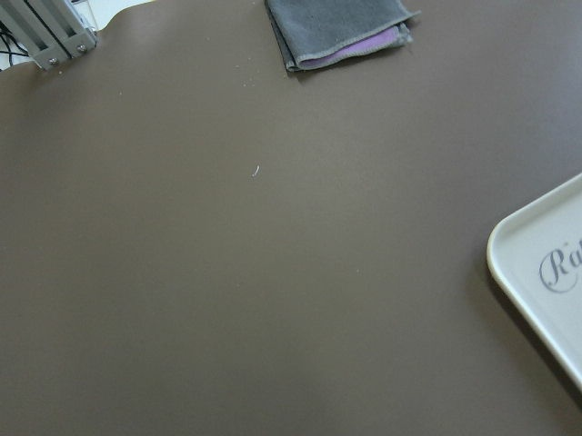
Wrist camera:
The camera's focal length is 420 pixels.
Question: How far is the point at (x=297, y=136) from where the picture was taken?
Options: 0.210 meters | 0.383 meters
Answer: 0.383 meters

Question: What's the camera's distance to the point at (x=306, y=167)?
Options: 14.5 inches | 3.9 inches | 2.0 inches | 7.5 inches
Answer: 14.5 inches

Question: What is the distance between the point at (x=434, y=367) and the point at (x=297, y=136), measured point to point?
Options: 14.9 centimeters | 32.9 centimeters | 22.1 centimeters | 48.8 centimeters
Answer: 22.1 centimeters

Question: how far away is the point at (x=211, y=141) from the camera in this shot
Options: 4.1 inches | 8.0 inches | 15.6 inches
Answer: 15.6 inches

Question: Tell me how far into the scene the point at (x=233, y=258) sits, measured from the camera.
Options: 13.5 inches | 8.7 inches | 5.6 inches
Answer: 13.5 inches

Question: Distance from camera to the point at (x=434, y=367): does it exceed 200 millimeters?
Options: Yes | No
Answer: Yes

